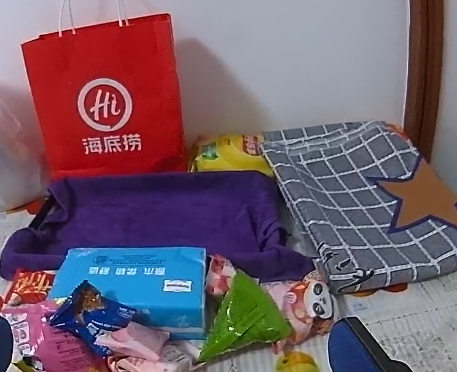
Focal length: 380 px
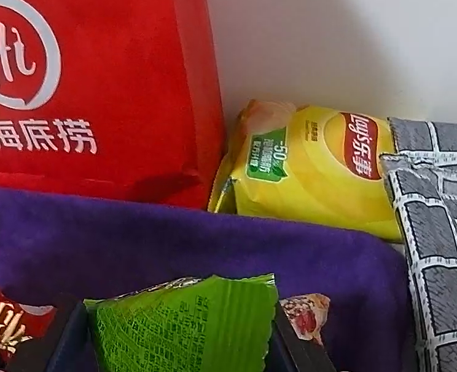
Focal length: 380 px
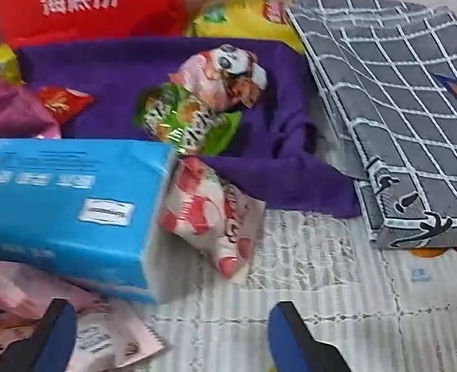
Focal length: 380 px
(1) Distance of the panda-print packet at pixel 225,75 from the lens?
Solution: around 31.2 cm
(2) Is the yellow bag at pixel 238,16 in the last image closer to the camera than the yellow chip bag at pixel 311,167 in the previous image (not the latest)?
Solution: no
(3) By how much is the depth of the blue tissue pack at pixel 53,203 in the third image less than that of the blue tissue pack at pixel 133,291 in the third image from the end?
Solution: 14.7 cm
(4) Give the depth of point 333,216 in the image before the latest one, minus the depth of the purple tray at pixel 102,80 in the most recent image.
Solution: -14.0 cm
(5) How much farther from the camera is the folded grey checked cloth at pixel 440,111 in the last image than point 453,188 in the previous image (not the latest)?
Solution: 8.8 cm
